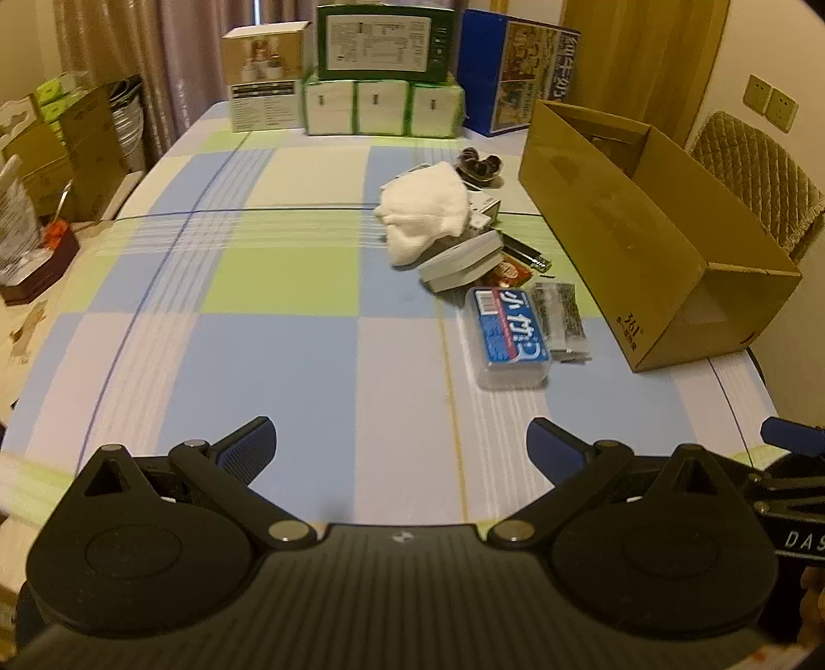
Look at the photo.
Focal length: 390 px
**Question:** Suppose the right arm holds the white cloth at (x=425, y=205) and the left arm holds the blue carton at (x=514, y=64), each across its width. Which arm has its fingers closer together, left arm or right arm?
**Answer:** right arm

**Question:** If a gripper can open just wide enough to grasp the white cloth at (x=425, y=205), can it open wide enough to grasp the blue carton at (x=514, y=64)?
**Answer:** no

